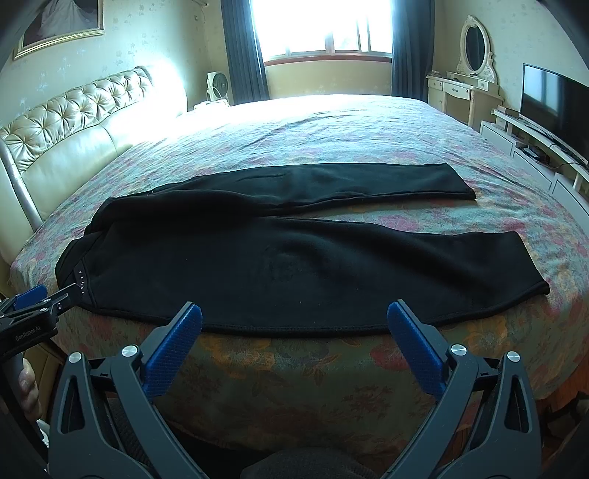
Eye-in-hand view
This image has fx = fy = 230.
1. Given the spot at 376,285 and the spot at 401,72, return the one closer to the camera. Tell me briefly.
The spot at 376,285 is nearer the lens.
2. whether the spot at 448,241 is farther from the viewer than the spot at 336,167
No.
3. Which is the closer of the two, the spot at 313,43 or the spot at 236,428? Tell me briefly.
It looks like the spot at 236,428 is nearer.
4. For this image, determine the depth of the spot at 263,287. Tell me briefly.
About 0.250 m from the camera.
